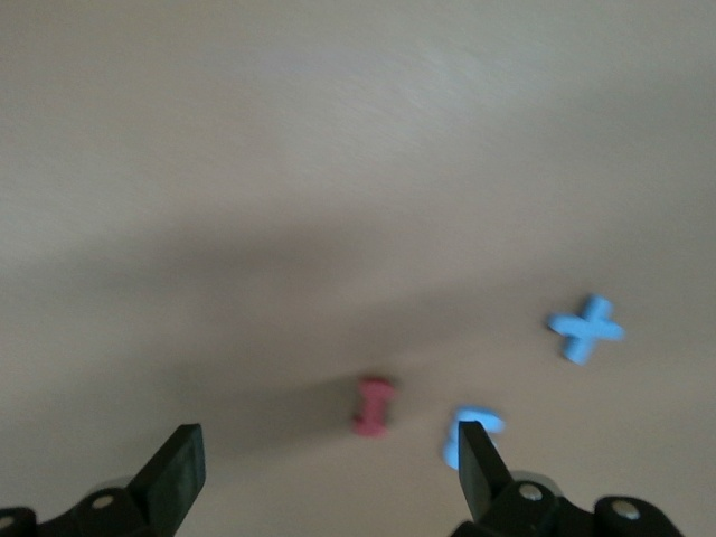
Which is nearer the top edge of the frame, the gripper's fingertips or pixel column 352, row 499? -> The gripper's fingertips.
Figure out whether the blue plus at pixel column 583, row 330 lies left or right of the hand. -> Right!
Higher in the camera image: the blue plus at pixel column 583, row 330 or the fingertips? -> The blue plus at pixel column 583, row 330.
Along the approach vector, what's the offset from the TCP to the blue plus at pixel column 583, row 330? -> Approximately 6.8 cm.
